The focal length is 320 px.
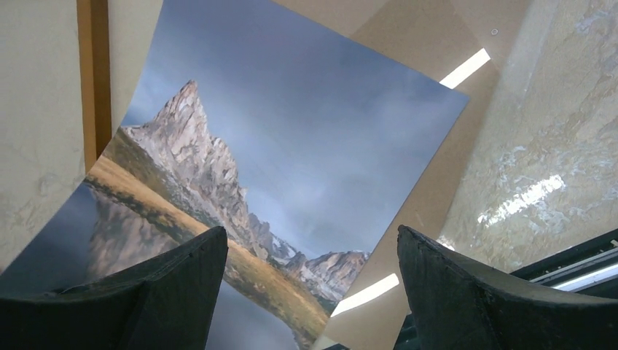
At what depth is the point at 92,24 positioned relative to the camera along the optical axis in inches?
13.01

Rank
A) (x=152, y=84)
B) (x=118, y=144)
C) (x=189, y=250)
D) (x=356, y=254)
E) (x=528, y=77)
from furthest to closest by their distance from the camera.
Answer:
(x=118, y=144) > (x=152, y=84) > (x=356, y=254) > (x=528, y=77) > (x=189, y=250)

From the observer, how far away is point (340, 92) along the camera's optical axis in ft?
0.873

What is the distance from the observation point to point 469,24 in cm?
22.9

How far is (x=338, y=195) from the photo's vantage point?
0.280m

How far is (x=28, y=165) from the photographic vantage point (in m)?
0.428

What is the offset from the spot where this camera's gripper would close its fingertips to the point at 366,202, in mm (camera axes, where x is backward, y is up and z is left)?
(-125, 6, -47)

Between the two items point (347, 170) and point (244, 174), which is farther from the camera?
point (244, 174)

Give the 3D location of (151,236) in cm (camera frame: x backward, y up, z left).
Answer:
(-36.6, -6.6, 19.0)

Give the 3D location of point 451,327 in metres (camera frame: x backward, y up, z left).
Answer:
(-0.089, -0.042, -0.039)

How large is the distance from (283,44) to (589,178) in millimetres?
257

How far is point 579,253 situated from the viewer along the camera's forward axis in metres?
0.230

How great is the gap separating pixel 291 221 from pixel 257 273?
71 millimetres

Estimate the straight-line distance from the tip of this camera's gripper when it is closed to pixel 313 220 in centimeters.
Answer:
14.5

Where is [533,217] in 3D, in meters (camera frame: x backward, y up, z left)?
(-0.235, -0.029, -0.164)

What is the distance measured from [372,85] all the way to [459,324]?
0.208 meters

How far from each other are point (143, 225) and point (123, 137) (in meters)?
0.104

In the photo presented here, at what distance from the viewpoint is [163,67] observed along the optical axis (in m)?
0.325

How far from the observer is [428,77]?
0.243 metres

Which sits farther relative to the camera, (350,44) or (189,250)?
(350,44)

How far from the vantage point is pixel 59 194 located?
16.35 inches

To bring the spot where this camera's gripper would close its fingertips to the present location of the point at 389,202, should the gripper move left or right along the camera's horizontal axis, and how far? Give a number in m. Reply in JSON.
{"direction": "right", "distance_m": 0.065}

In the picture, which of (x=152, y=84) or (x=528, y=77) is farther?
(x=152, y=84)

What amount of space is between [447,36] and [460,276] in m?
0.210

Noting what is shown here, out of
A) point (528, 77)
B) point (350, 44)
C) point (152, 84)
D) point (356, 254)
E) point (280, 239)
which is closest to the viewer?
point (528, 77)

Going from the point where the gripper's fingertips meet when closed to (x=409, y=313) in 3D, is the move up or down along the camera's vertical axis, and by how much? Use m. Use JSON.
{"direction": "down", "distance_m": 0.092}

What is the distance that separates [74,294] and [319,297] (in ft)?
0.847
